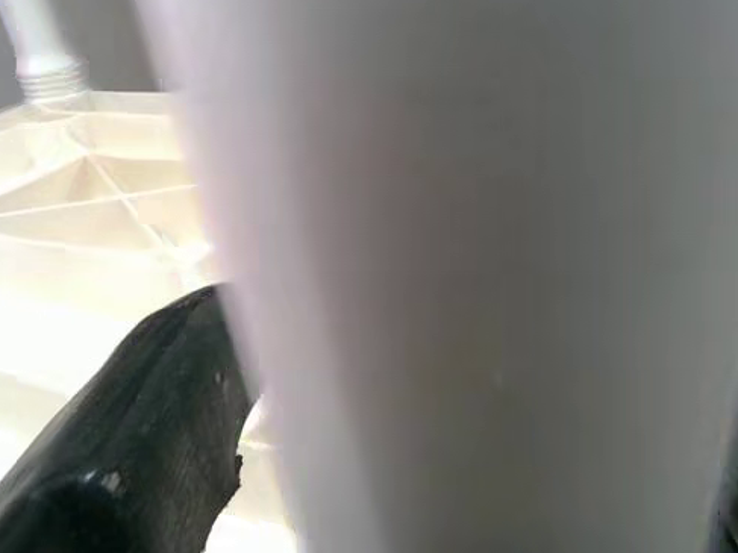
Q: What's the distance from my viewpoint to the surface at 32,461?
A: 6.2 cm
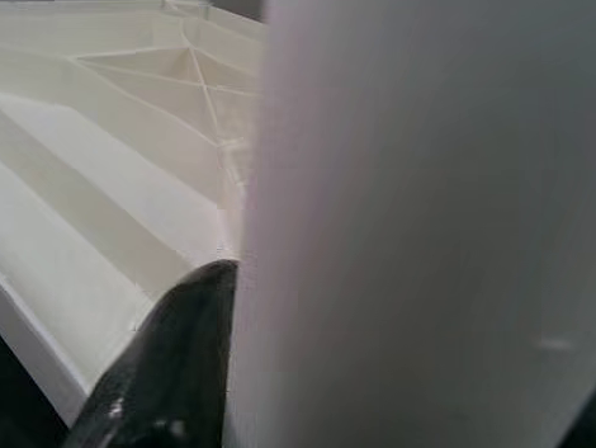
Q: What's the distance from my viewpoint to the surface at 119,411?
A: 5.6 cm
